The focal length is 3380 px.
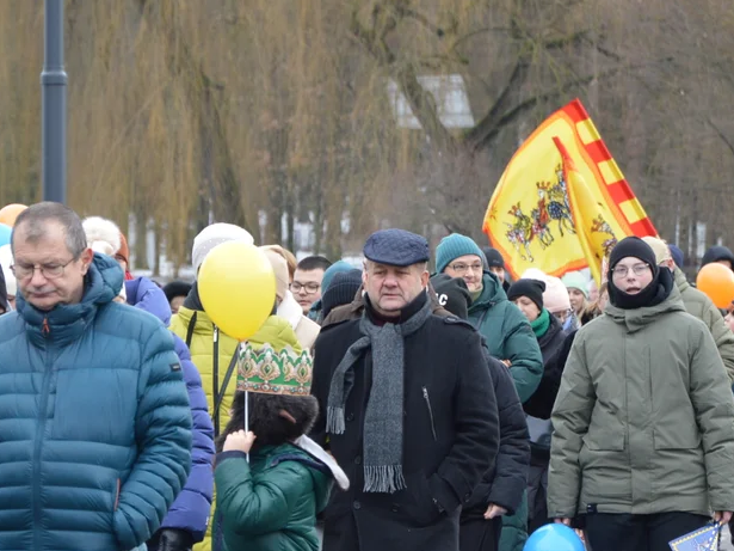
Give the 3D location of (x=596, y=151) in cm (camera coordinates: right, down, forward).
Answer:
(161, -87, 2373)

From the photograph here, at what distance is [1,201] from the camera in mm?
38849

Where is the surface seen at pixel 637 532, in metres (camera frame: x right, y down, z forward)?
(1.03, 0.98, 12.88)

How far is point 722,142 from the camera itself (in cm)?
5205

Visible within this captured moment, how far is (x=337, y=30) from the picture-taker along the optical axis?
129 feet

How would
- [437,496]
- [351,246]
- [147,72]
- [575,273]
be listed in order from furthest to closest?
[351,246] → [147,72] → [575,273] → [437,496]

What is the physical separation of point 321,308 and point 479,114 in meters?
34.5

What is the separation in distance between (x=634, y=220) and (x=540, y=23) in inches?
867

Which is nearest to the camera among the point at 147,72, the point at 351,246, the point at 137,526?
the point at 137,526

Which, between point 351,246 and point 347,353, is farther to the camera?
point 351,246

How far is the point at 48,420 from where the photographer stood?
9.00 m

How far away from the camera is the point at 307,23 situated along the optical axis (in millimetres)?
38458

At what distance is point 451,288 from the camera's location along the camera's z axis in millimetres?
14396

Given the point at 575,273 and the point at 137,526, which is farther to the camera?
the point at 575,273

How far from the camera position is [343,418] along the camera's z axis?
1140 cm

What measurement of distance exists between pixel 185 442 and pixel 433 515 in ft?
6.87

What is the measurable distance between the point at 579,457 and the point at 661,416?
464 mm

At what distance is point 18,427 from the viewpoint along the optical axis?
902cm

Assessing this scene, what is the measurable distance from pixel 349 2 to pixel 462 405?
92.8 ft

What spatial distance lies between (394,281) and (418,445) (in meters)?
0.56

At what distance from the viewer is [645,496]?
12.7 meters

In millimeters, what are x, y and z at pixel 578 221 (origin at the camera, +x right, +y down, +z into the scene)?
(1468, -373, 23484)

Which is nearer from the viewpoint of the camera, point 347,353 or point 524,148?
point 347,353
